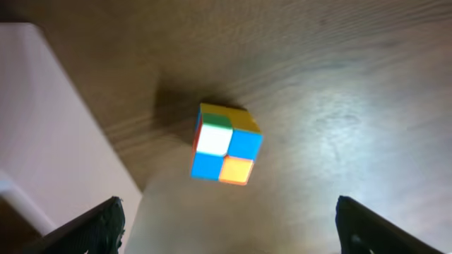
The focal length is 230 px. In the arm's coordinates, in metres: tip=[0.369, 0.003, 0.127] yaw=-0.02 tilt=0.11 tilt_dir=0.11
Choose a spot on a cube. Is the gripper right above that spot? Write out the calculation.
Cube: at (228, 137)
Going straight down, the gripper lands at: (212, 123)
Offset right in the picture ≈ 0.012 m
Offset up in the picture ≈ -0.011 m
Picture right, in the arm's axes = (cos(yaw), sin(yaw)) = (cos(-0.02), sin(-0.02)) = (1.000, -0.020)
Picture up, in the arm's axes = (-sin(yaw), cos(yaw)) = (0.020, 1.000)
Move = offset right · picture right + offset up · picture up = 0.012 · (1.000, -0.020) + (-0.011) · (0.020, 1.000) = (0.012, -0.011) m
Goal = tip + move = (0.369, 0.003) + (0.012, -0.011) = (0.381, -0.008) m
Distance to move = √(0.012² + (-0.011)²) = 0.016 m
Lined up (within 0.02 m)? 0.016 < 0.02, so yes
